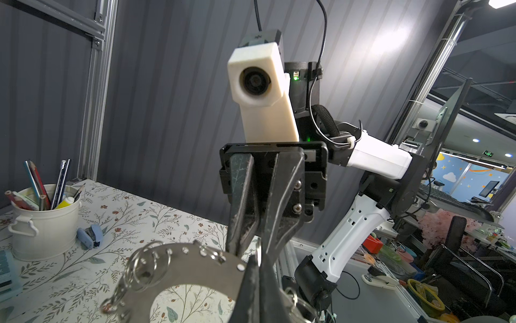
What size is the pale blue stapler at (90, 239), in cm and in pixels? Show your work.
Real span: about 5.5 cm
Endpoints: (87, 227), (93, 248)
Span in pixels = sqrt((93 - 87)^2 + (248 - 227)^2) = 22 px
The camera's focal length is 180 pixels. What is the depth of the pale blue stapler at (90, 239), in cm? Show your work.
Depth = focal length * real span / span in pixels = 180 * 5.5 / 22 = 45.0 cm
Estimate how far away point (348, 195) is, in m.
0.74
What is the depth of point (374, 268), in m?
0.69
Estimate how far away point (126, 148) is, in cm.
65.8
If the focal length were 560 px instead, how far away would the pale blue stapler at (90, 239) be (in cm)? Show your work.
Depth = focal length * real span / span in pixels = 560 * 5.5 / 22 = 140.0 cm
